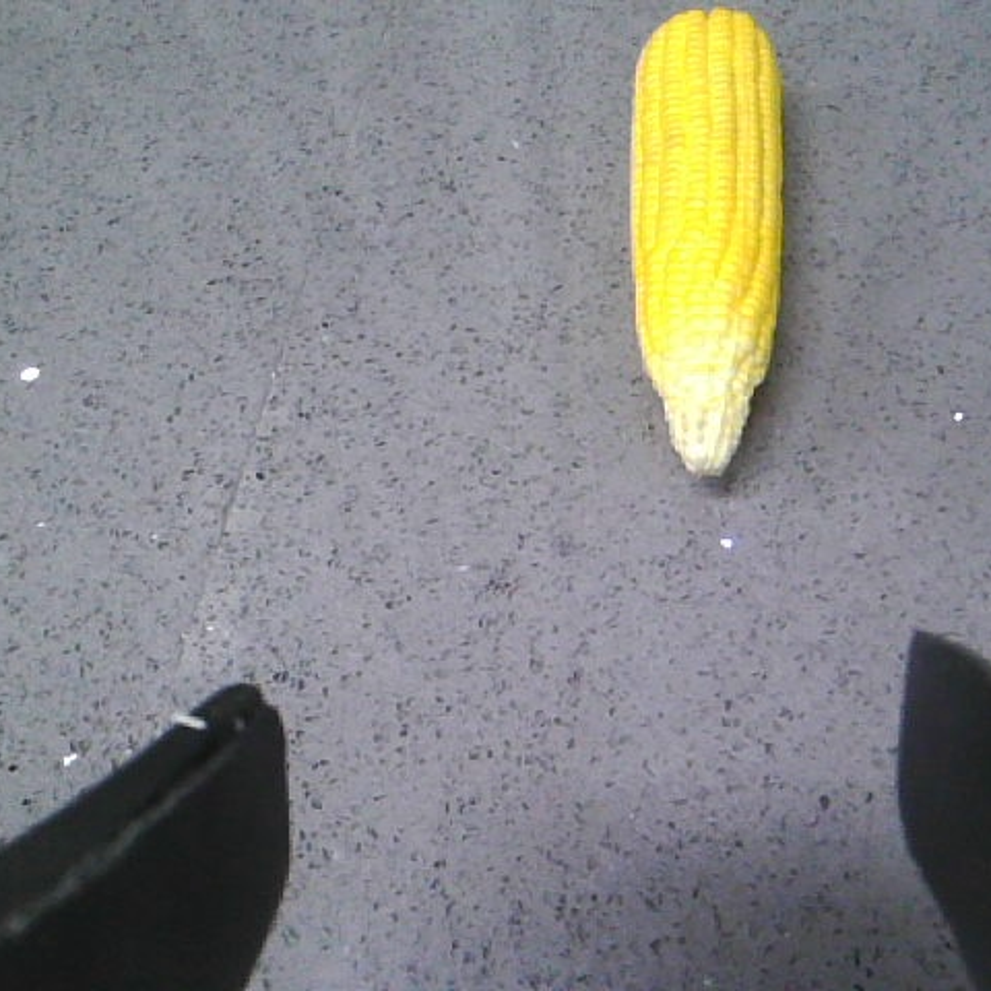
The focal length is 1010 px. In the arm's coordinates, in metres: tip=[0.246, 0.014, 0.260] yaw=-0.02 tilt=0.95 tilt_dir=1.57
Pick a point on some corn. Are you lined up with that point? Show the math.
Corn: pixel (707, 139)
Going straight down, the gripper lands at: (626, 964)
Error right in the picture ~ 0.033 m
Error up in the picture ~ 0.229 m
Picture right, in the arm's axes = (cos(yaw), sin(yaw)) = (cos(-0.02), sin(-0.02)) = (1.000, -0.020)
Picture up, in the arm's axes = (-sin(yaw), cos(yaw)) = (0.020, 1.000)
Move = error right * picture right + error up * picture up = 0.033 * (1.000, -0.020) + 0.229 * (0.020, 1.000) = (0.038, 0.228) m
Goal = tip + move = (0.246, 0.014) + (0.038, 0.228) = (0.284, 0.242) m
Length of the move = sqrt(0.038**2 + 0.228**2) = 0.231 m
Lined up (within 0.02 m)? 0.231 >= 0.02, so no
